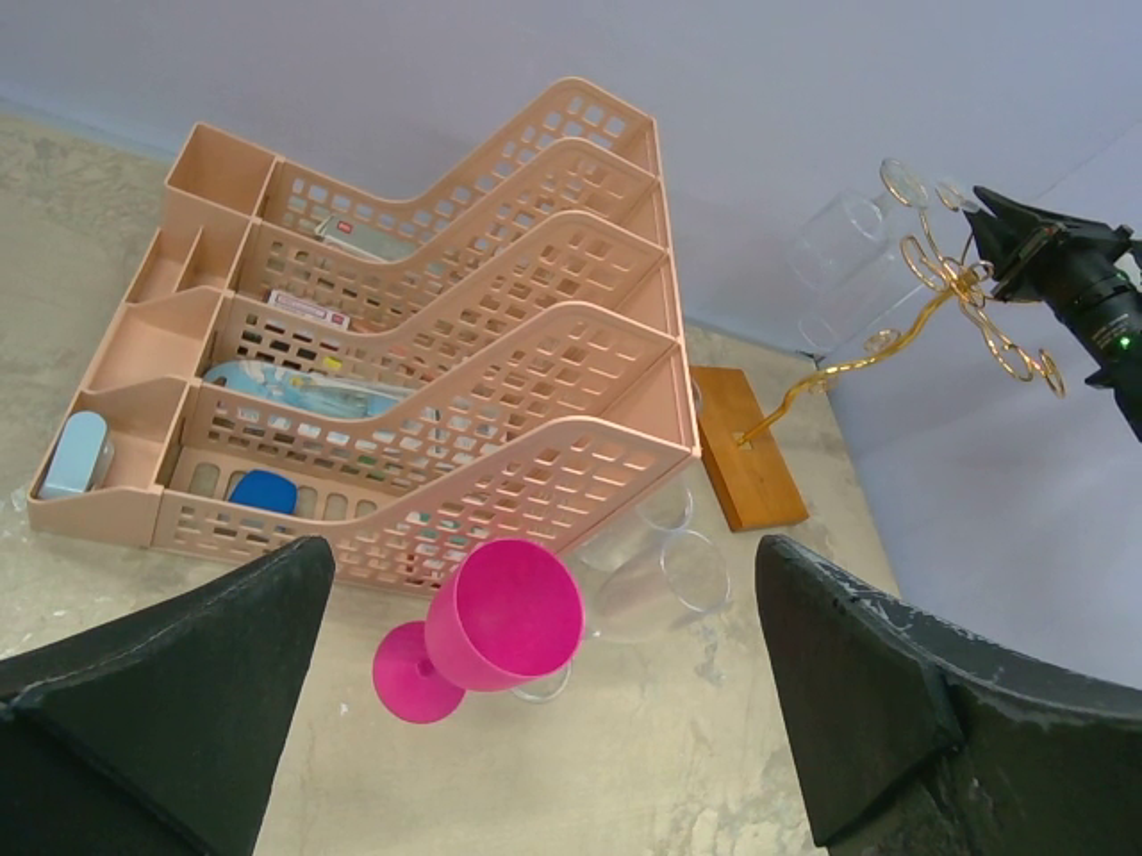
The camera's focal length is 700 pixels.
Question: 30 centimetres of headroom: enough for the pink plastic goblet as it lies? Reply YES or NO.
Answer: YES

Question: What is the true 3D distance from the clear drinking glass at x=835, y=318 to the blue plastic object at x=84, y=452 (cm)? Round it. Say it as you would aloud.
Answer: ninety-three centimetres

